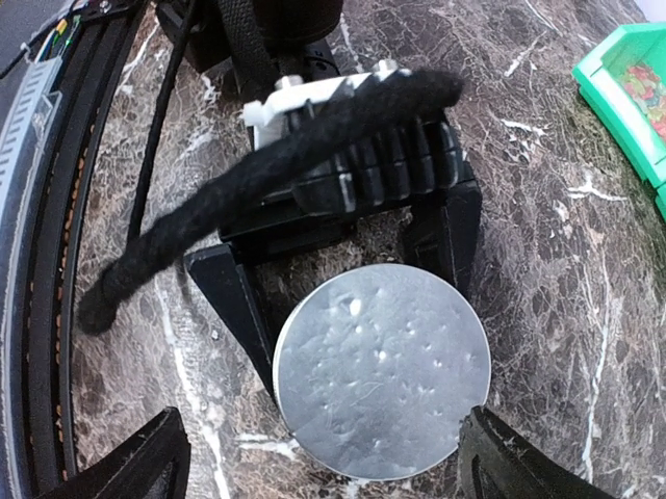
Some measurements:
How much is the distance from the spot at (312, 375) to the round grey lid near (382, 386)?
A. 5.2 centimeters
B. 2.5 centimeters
B.
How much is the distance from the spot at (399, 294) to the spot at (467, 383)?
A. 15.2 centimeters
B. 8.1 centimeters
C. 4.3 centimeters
C.
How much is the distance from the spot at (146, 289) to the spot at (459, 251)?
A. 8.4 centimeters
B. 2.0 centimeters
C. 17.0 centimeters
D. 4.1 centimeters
C.
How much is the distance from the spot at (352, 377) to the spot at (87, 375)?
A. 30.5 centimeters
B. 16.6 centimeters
B.
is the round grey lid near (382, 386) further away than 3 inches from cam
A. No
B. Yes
B.
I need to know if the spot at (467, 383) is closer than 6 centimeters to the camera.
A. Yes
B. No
B.
